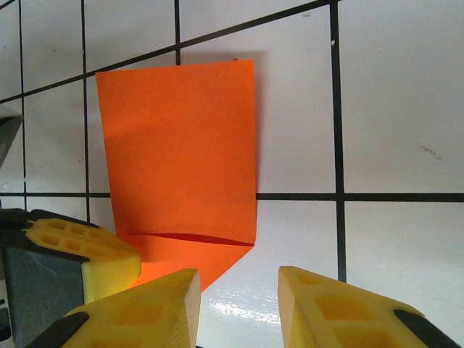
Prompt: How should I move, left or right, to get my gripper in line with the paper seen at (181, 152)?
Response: For the paper seen at (181, 152), it's left.

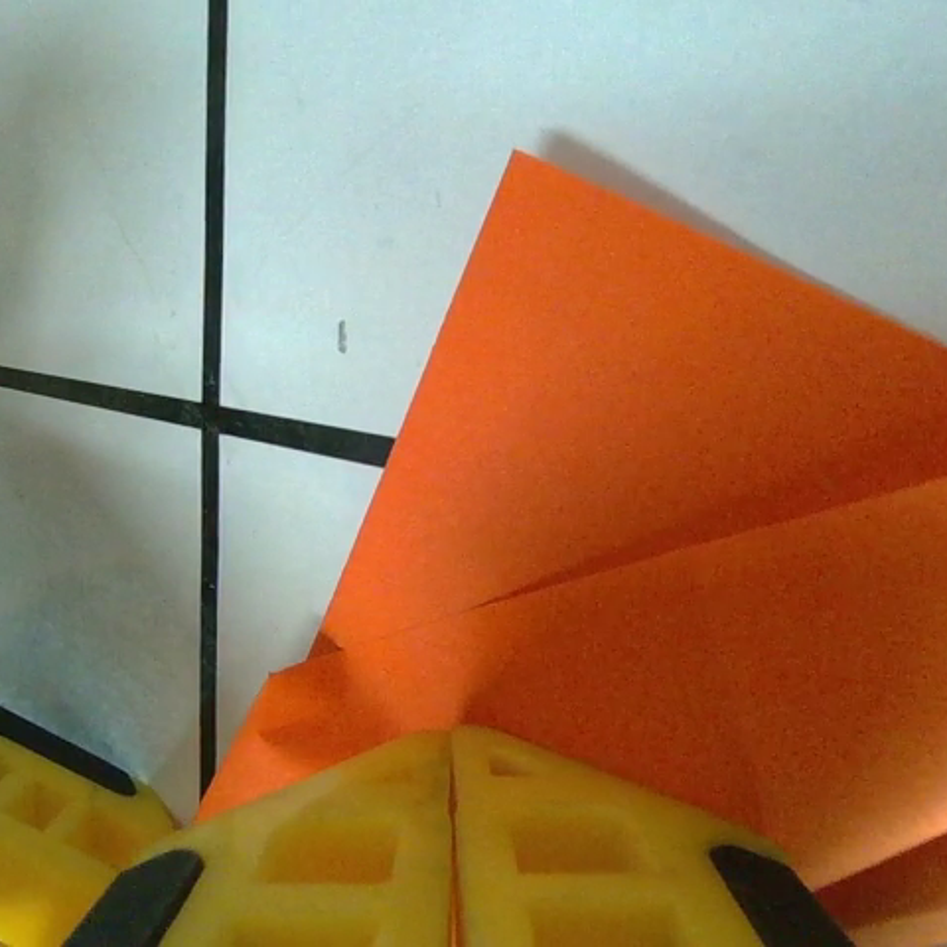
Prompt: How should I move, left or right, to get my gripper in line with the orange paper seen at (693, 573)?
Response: For the orange paper seen at (693, 573), it's right.

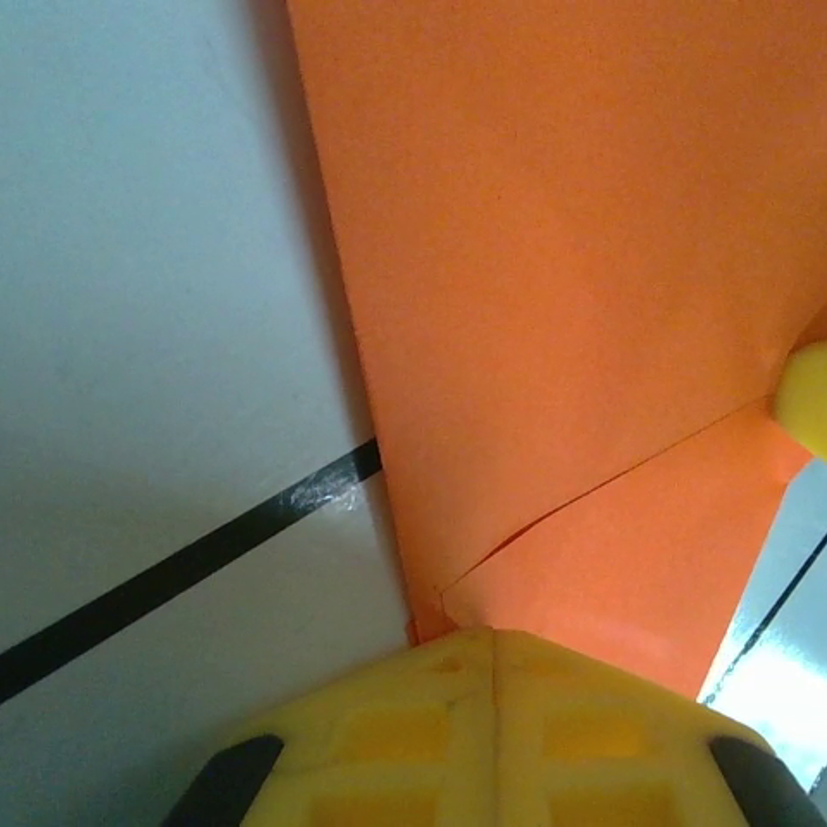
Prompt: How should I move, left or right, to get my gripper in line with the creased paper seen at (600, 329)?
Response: For the creased paper seen at (600, 329), it's right.

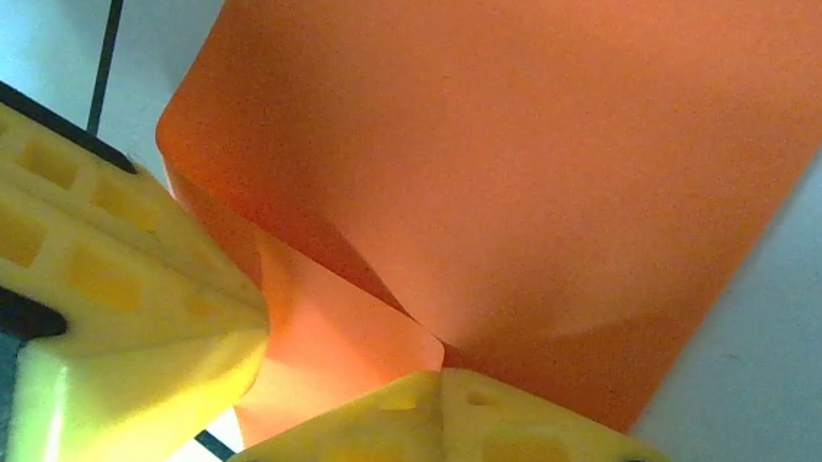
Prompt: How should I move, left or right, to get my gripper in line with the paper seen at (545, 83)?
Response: For the paper seen at (545, 83), it's right.

